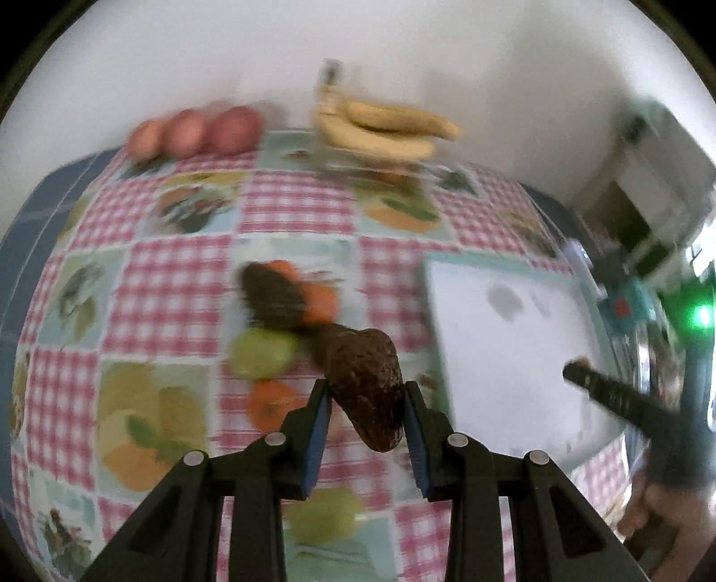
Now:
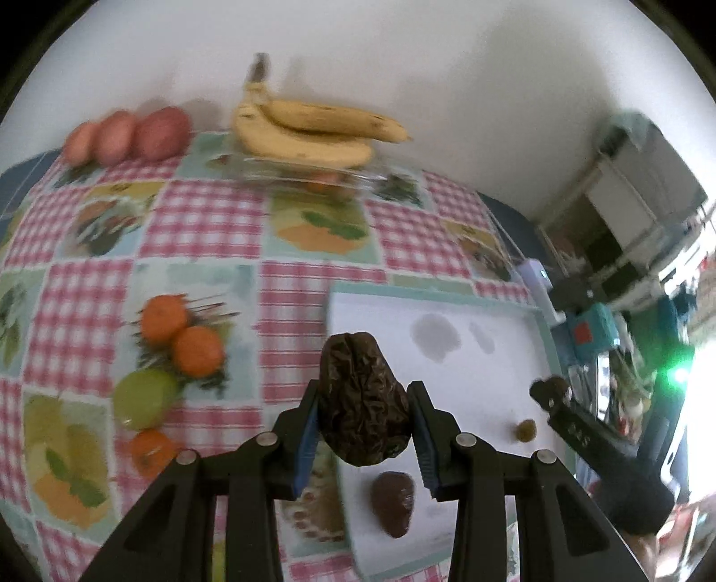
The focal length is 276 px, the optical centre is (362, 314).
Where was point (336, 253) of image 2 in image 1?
[417, 232]
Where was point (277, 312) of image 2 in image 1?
[377, 278]
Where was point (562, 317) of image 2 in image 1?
[604, 292]
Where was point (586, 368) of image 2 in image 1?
[628, 340]
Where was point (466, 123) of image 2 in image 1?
[505, 120]
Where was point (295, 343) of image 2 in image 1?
[395, 304]
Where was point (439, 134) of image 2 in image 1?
[483, 131]
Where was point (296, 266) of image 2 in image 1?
[387, 241]
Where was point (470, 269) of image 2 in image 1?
[524, 248]
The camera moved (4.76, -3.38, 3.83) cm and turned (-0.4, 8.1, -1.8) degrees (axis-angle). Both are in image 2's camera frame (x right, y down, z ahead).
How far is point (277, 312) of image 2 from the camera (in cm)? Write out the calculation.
Same point in image 1: (377, 278)
Lens distortion: small
With the camera's turn undone = (377, 278) rotated by (0.4, -8.1, 1.8) degrees = (339, 276)
Shift in x = 339 − 277 = 62 px
Pixels from centre = 339 − 362 = -23 px
Depth = (focal length × move right − pixels from centre × move ahead) ÷ shift = (276 × 4.76 − (-23) × 3.83) ÷ 62 = (1313.76 − (-88.09)) ÷ 62 = 1401.85 ÷ 62 = 22.6 cm
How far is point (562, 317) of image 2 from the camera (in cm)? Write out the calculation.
Same point in image 1: (604, 292)
Lens distortion: too large to triangulate
Depth ≈ 35.7 cm
